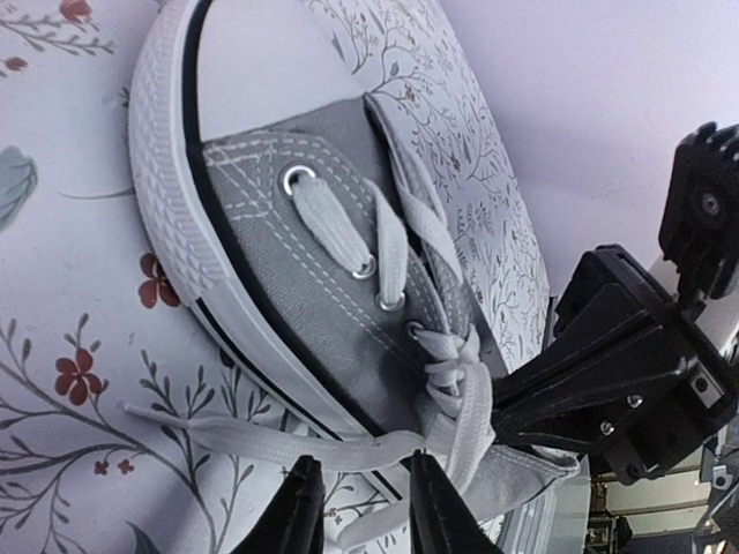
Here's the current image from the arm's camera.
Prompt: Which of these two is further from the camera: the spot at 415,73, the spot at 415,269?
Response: spot at 415,73

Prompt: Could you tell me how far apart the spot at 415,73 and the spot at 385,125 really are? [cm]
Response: 22.5

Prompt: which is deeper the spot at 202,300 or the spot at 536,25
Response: spot at 536,25

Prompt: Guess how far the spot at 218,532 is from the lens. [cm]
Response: 9.1

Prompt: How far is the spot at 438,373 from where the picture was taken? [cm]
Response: 11.9

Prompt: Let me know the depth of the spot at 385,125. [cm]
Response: 11.6

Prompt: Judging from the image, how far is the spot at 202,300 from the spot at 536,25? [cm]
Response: 60.4

